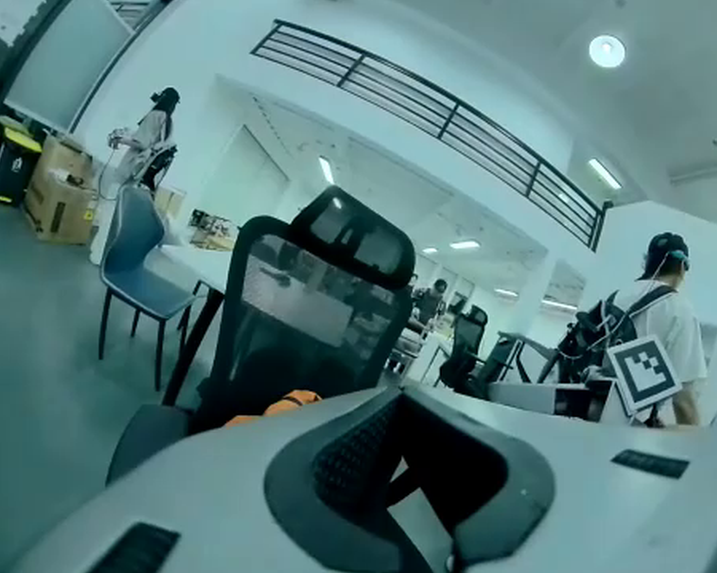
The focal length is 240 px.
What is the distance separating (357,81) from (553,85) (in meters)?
3.26

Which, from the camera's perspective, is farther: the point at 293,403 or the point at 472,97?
the point at 472,97

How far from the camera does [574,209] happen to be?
2862mm

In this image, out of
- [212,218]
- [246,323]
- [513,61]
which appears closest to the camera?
[246,323]

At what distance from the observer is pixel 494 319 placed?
7.15 m

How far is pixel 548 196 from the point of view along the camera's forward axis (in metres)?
2.83

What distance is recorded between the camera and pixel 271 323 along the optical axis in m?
0.54

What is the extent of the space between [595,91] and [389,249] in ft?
18.27

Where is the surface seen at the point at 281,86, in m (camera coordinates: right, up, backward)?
(-1.053, 2.409, -2.421)

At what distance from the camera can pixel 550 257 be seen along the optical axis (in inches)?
105.54

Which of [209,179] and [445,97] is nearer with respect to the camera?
[445,97]

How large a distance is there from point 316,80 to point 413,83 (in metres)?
1.28

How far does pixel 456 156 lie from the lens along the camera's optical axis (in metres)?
2.53

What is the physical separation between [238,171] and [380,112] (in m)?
3.26

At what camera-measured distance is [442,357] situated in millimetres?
3300

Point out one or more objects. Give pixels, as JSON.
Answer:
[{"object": "bag", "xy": [281, 406]}]

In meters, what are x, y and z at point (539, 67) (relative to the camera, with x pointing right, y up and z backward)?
(2.798, 3.595, -2.319)

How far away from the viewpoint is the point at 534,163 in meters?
2.69
